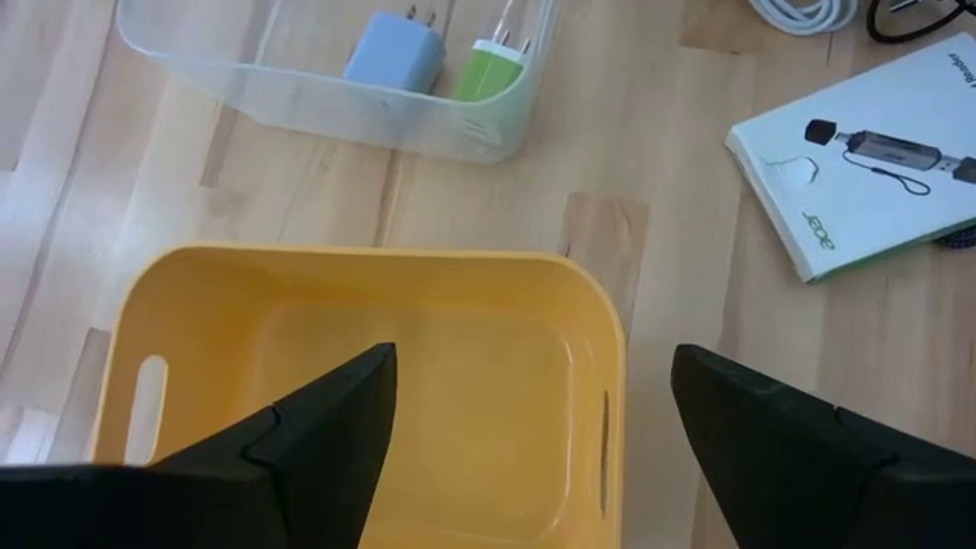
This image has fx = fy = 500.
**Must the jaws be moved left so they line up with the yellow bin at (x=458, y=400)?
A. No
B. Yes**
B. Yes

